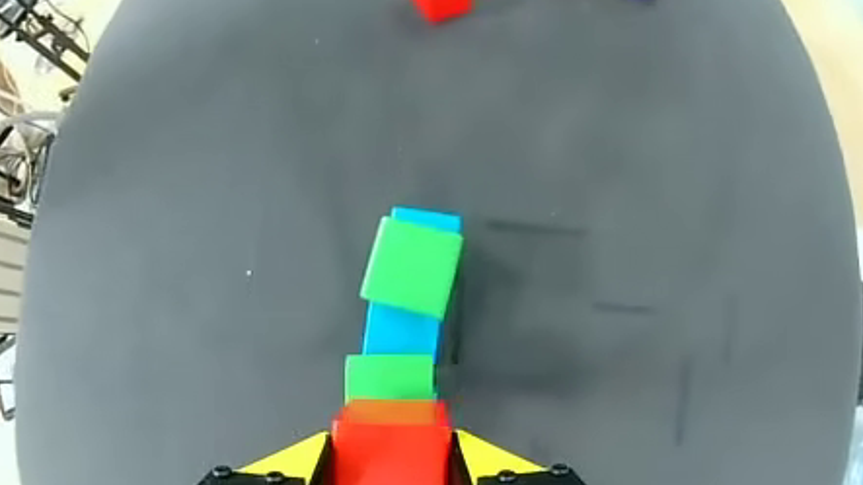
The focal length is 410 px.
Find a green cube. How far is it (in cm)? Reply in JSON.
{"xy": [413, 263], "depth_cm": 14.1}
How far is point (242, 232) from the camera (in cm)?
21.0
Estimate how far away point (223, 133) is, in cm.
21.9
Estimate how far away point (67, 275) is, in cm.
21.8
